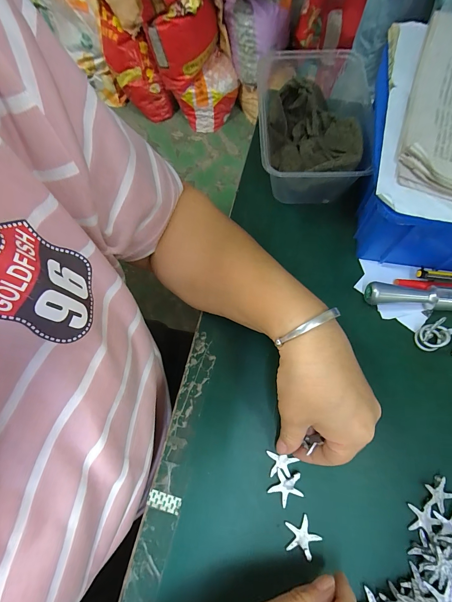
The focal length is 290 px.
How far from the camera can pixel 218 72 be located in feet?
4.781

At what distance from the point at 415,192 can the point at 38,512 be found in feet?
1.085

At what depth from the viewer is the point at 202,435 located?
247mm

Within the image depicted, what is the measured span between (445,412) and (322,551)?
162mm

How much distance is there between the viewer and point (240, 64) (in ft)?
4.709

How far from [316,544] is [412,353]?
189 mm

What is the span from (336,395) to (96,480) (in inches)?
6.89

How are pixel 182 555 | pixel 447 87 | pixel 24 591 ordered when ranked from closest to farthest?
pixel 24 591
pixel 182 555
pixel 447 87

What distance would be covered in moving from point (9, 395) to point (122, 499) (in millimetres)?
121

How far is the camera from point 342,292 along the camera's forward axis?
0.965 feet

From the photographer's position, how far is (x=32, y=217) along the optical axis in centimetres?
15.7

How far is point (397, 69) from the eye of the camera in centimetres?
25.6

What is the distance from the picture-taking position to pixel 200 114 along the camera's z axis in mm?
1521

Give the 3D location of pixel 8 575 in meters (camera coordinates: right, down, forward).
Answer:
(-0.119, 0.152, 0.146)

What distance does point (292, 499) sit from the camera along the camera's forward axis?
222 millimetres

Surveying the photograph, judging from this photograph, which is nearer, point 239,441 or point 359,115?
point 239,441

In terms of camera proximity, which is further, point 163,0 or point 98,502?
point 163,0

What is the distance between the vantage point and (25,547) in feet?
0.511

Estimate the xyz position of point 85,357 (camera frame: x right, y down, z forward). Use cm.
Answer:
(-8.8, 3.8, 18.2)

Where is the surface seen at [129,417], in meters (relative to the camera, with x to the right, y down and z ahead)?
(-0.076, 0.095, 0.222)

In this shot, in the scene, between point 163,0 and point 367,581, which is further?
point 163,0

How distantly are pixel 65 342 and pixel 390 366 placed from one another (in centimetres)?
27.6

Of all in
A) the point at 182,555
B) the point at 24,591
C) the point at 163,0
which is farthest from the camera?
the point at 163,0
